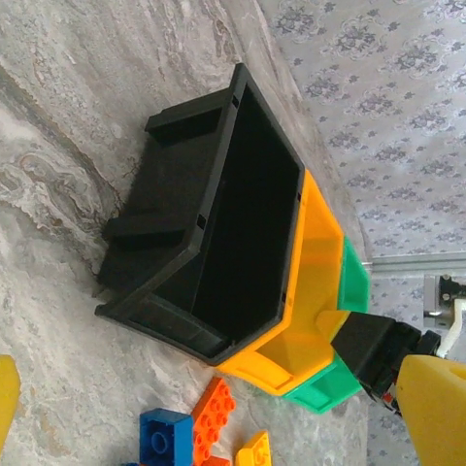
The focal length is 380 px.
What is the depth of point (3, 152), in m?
0.201
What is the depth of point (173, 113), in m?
0.272
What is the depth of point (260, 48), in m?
0.492
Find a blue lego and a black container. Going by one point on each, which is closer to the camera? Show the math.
Blue lego: at (165, 431), depth ≈ 25.0 cm
Black container: at (223, 274), depth ≈ 31.6 cm
Depths: 25.0 < 31.6
Closer to the camera: blue lego
